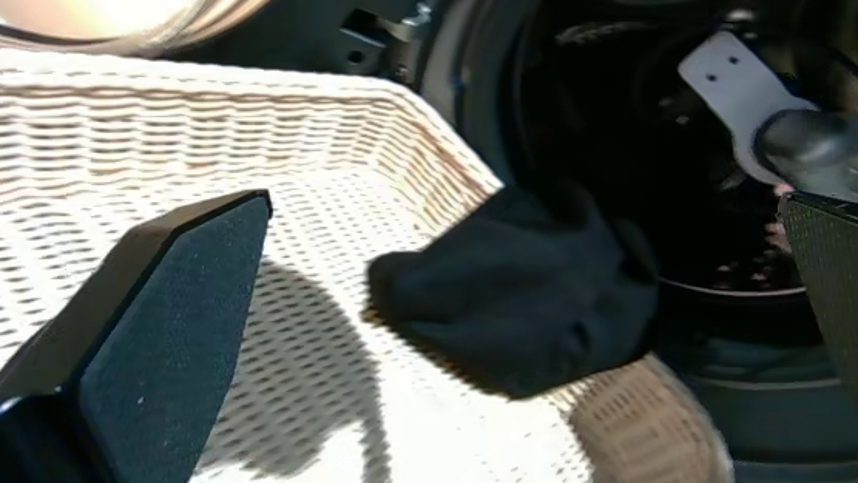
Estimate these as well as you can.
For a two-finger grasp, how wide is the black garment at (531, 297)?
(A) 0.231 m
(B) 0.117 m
(B)
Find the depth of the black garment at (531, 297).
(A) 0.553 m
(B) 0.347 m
(B)
